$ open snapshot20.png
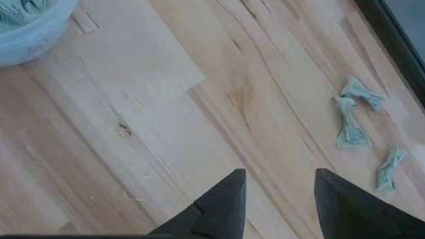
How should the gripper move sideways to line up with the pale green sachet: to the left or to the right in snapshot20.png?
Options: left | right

right

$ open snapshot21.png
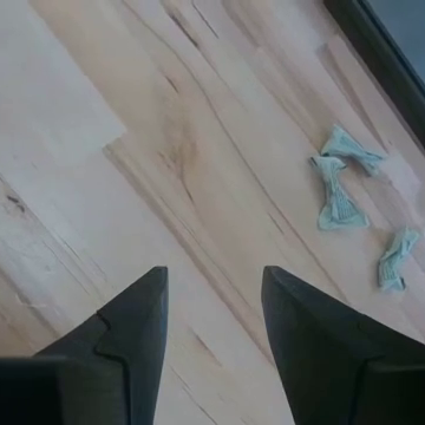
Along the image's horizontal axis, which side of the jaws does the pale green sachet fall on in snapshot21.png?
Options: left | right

right

